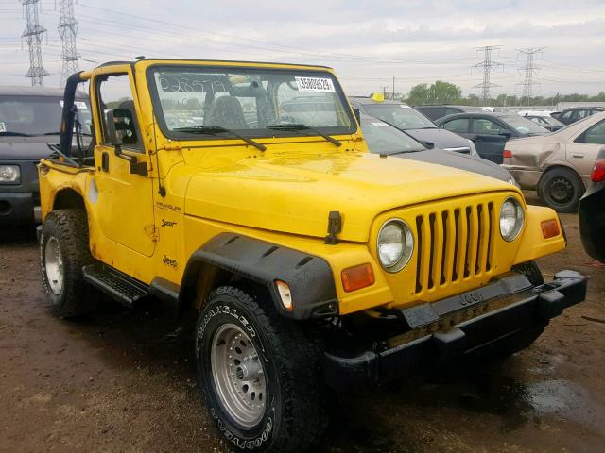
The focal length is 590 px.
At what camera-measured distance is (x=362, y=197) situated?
2.71 m

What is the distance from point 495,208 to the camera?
10.0ft

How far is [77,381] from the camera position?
12.5ft

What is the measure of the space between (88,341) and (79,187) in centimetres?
118

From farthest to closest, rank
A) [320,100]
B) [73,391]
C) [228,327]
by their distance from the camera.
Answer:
[320,100]
[73,391]
[228,327]

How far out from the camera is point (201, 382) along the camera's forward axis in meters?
3.20

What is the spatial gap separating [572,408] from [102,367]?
9.71 ft

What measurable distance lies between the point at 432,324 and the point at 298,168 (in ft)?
3.90

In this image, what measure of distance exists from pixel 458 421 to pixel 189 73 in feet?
8.77

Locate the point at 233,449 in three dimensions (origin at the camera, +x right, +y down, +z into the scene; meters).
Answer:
(-0.35, 1.13, 2.98)

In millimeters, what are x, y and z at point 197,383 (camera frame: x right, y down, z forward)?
(-653, 976, 3656)

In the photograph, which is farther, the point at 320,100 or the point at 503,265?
the point at 320,100

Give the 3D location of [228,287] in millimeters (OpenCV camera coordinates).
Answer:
(-364, 299, 2896)

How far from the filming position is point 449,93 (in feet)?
200

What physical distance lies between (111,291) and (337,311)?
211 centimetres

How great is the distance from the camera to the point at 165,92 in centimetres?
366

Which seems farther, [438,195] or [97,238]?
[97,238]

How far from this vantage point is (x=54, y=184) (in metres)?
4.96

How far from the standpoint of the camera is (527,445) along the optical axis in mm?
2982

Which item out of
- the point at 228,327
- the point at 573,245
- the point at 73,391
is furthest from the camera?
the point at 573,245

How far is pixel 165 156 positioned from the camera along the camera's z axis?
11.5 ft

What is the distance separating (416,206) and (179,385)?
6.43 ft

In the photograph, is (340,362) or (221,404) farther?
(221,404)
